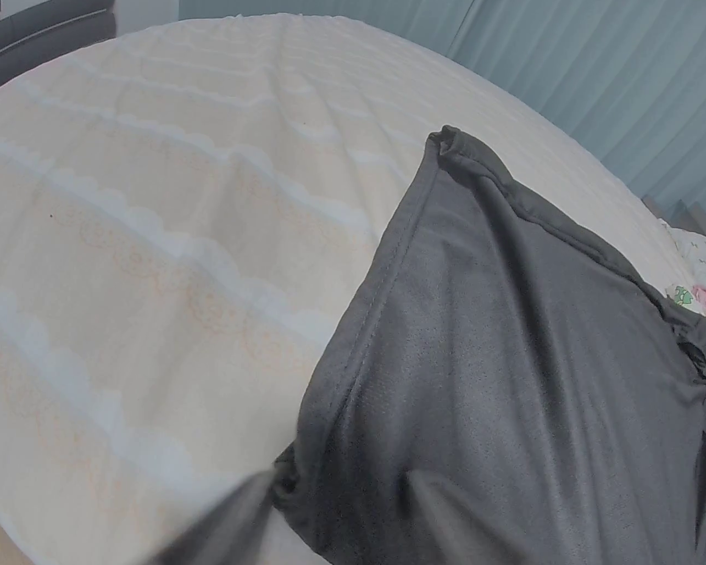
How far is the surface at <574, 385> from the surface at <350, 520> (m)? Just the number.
0.16
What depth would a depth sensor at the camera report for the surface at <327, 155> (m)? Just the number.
0.20
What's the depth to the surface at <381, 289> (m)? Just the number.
0.14
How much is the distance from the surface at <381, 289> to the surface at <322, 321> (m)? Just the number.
0.03
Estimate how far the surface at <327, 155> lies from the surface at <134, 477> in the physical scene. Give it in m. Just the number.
0.22
